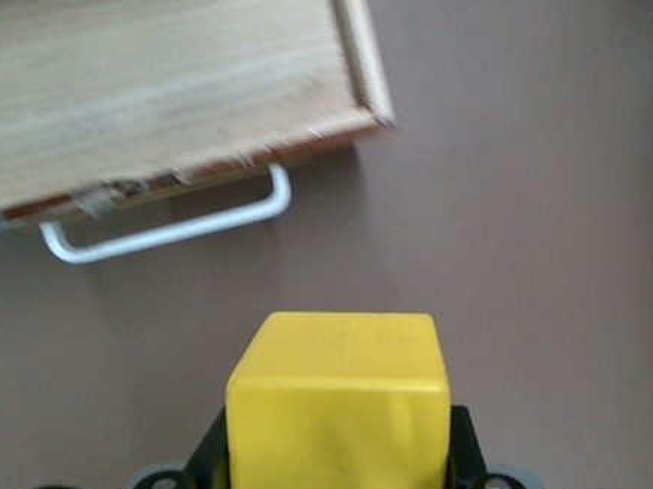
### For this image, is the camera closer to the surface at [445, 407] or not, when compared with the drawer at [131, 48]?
Yes.

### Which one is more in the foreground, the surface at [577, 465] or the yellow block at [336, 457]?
yellow block at [336, 457]

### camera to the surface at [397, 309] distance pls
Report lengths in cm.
54

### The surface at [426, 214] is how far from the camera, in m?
0.54

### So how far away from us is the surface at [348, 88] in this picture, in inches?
16

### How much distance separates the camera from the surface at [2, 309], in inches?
22

